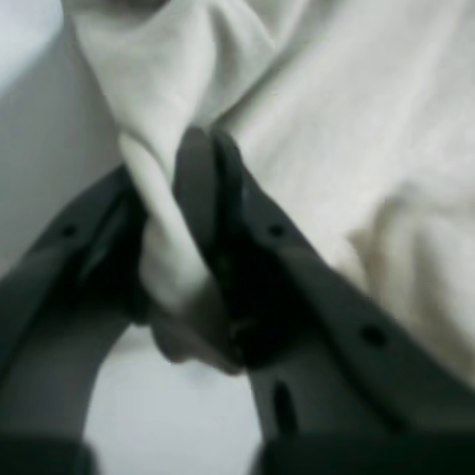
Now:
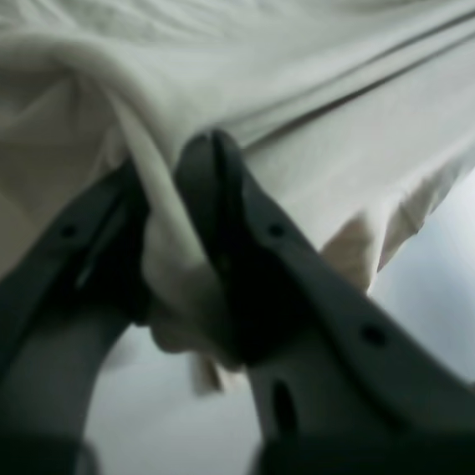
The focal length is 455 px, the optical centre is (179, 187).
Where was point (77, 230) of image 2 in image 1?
on the gripper
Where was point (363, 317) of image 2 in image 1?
on the gripper
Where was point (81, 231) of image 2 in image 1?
on the gripper
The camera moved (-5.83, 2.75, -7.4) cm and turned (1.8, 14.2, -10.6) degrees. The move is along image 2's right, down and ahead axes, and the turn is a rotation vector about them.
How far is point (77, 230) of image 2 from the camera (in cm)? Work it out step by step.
In image 1: it moves with the camera, so can't triangulate
Depth by eye ≈ 8.6 cm
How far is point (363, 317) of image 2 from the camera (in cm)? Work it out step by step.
In image 1: it moves with the camera, so can't triangulate
Depth by eye ≈ 6.6 cm
